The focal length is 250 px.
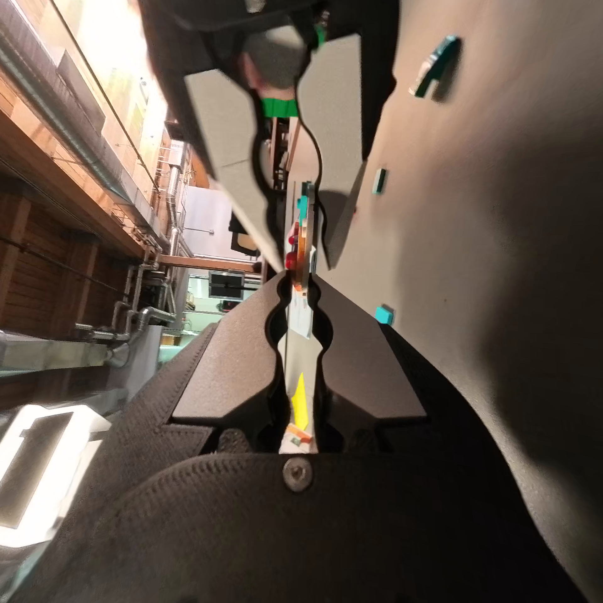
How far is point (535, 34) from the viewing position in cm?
8.4

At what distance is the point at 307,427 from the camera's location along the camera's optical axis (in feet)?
1.09

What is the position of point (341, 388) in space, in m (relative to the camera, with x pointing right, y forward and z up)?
(0.011, 0.072, -0.025)

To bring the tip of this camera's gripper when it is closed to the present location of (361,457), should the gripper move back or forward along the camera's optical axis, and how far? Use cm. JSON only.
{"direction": "back", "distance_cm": 9.9}

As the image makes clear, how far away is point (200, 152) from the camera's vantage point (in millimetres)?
118

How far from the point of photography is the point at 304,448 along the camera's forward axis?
1.019 feet

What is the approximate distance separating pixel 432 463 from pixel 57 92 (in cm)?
359.7

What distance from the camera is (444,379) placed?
7.4 cm

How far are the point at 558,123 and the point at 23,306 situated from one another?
4.52 meters

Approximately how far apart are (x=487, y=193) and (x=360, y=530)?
0.374 ft

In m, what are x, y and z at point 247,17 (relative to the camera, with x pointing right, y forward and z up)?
(-0.019, 0.089, 0.100)

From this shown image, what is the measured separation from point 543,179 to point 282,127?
4.28 meters

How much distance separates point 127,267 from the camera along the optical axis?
15.927 feet

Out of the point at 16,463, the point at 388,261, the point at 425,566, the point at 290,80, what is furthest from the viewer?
the point at 16,463

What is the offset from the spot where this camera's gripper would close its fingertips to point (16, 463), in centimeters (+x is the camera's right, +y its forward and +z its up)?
(-50.9, 29.9, -30.3)

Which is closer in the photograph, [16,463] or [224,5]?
[224,5]

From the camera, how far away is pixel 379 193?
184 millimetres

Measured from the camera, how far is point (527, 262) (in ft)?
0.26

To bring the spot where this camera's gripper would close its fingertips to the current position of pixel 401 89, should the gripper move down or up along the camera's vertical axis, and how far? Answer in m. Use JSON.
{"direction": "up", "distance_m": 0.125}

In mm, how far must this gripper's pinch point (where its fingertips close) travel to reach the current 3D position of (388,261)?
59

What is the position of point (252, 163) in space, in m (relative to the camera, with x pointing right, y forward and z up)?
(-0.023, 0.121, 0.066)

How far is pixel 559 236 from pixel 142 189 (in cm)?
625.9

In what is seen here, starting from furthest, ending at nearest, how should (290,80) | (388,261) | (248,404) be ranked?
1. (388,261)
2. (290,80)
3. (248,404)

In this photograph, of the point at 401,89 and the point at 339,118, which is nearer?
the point at 339,118

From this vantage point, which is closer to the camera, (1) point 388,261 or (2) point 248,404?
(2) point 248,404

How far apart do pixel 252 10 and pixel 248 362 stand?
12.0cm

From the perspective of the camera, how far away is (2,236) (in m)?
2.52
